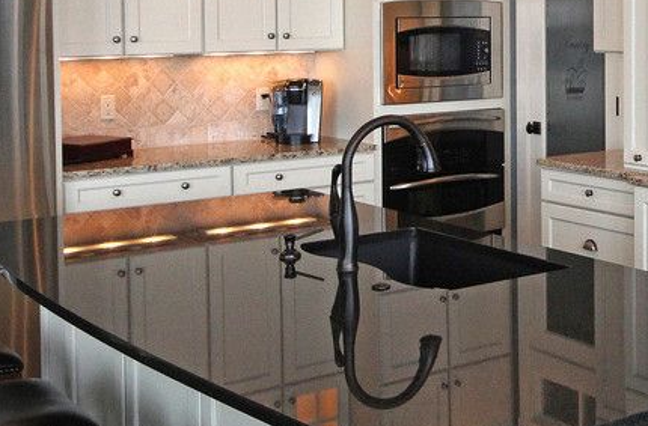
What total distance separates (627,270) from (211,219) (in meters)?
1.42

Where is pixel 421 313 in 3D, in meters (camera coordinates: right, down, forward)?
(0.21, 0.21, 2.65)

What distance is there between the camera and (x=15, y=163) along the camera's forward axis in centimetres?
491

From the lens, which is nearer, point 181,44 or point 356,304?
point 356,304

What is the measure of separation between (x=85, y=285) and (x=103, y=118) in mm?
2831

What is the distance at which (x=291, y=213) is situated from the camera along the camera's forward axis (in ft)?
13.1

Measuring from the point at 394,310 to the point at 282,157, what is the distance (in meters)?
2.99

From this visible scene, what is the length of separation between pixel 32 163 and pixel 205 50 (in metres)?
1.07

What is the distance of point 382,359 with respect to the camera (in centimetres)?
234

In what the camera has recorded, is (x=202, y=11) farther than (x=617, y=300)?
Yes

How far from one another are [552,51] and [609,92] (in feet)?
1.50

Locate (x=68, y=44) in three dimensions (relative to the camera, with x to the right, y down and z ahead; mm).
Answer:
(-1061, -709, 5354)

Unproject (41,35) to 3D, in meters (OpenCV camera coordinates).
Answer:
(-1.08, -0.69, 4.92)

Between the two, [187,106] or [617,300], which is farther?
[187,106]

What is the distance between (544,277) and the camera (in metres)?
2.93

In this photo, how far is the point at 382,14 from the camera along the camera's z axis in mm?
5853

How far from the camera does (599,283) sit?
112 inches

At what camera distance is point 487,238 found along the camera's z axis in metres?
3.37

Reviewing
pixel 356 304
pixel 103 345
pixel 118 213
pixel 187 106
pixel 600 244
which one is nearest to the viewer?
pixel 356 304

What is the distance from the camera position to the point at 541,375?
7.14 feet

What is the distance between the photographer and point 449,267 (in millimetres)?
3433

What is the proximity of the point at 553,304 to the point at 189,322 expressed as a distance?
769 mm

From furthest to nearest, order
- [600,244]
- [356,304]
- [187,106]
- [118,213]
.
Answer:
[187,106], [600,244], [118,213], [356,304]
